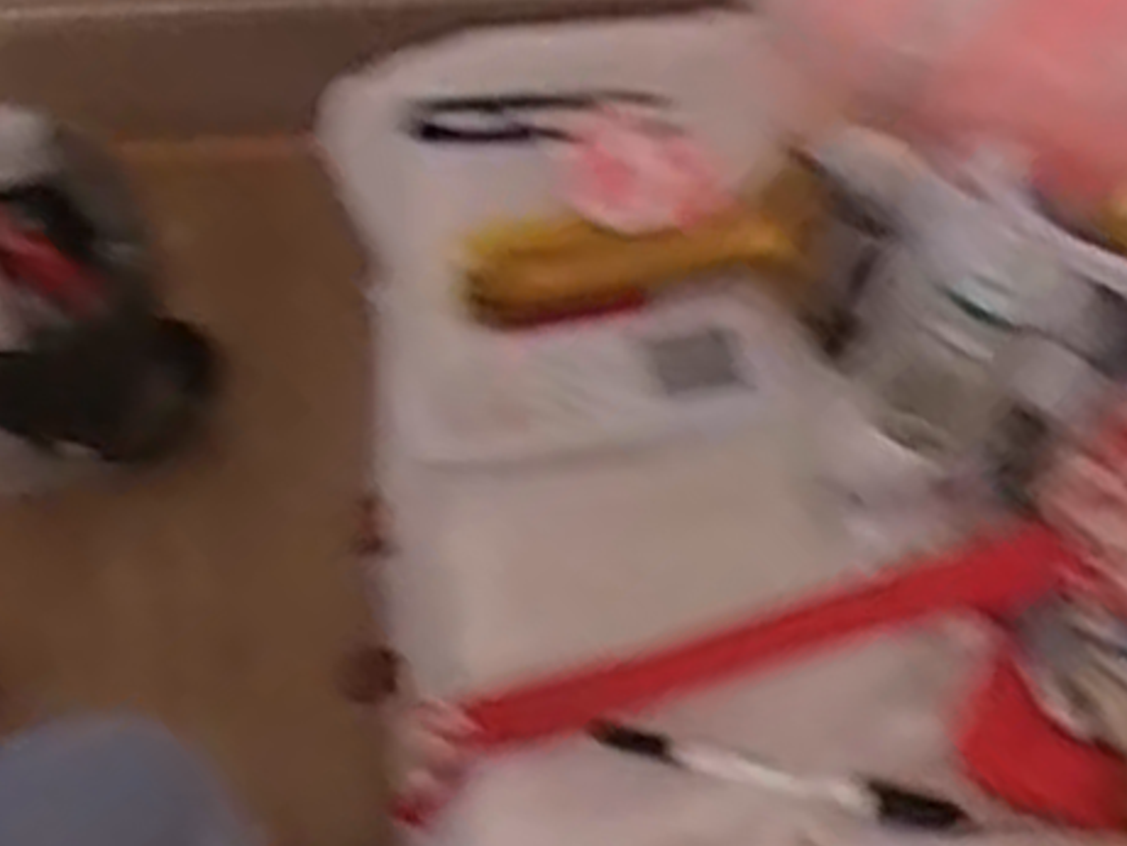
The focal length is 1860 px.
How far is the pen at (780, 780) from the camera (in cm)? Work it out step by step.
Opposite edges: (592, 725), (979, 826)
Actual span parallel to the image plane ≈ 14.9 cm
Span in pixels = √((979 - 592)² + (826 - 725)²) = 400 px
Distance from the camera = focal length · actual span / span in pixels = 1860 · 14.9 / 400 = 69.3 cm
